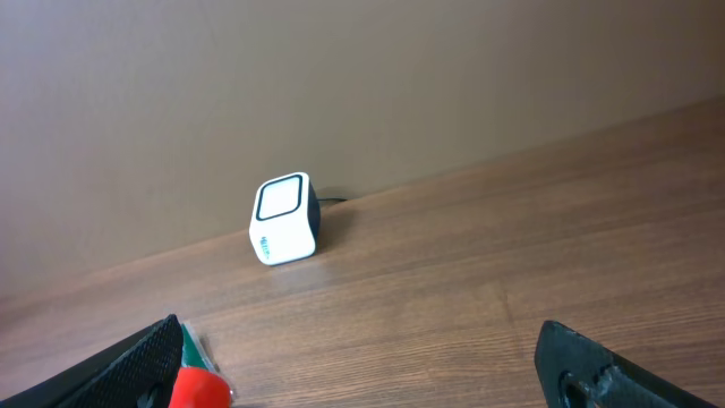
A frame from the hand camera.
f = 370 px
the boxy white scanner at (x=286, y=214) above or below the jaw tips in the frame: above
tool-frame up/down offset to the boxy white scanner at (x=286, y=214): down 6.1 inches
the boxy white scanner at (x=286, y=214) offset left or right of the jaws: left 4.1 inches
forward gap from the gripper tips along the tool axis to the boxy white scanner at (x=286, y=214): 15.1 inches
